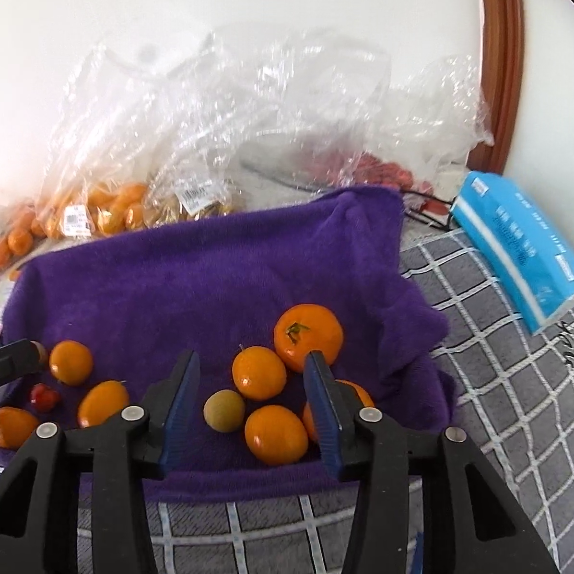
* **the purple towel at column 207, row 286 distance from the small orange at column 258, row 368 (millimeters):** 99
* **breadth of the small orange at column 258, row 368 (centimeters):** 3.0
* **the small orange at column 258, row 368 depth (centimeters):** 16.1
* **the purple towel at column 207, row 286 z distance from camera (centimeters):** 24.0
